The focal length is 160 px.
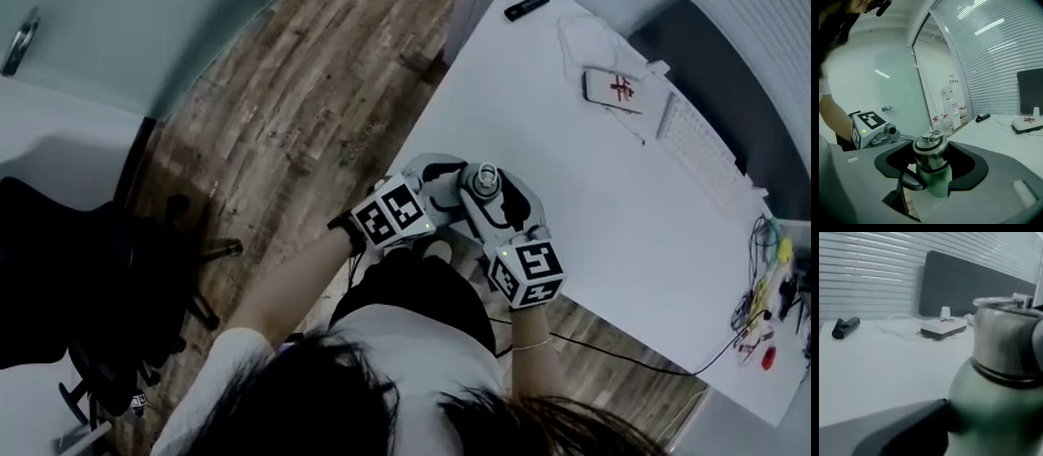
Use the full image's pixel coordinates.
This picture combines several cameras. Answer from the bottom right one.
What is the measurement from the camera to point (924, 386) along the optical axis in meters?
0.250

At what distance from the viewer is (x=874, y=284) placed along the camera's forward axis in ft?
1.752

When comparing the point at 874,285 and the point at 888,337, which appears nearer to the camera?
the point at 888,337

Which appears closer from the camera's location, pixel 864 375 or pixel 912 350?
pixel 864 375

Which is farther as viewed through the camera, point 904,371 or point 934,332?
point 934,332

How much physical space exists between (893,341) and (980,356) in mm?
342

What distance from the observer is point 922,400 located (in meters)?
0.221

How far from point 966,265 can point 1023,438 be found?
643 millimetres

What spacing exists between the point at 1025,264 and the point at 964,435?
1.054 metres

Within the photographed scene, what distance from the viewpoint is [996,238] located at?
0.650m

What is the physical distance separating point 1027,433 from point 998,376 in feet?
0.133

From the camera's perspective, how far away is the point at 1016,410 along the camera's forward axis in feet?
0.242

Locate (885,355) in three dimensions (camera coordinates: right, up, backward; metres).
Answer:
(-0.089, -0.022, -0.336)

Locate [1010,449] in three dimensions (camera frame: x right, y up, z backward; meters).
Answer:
(0.041, -0.066, -0.082)

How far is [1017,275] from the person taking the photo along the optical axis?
811 mm

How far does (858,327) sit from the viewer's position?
1.548 feet

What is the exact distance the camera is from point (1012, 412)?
0.244 ft

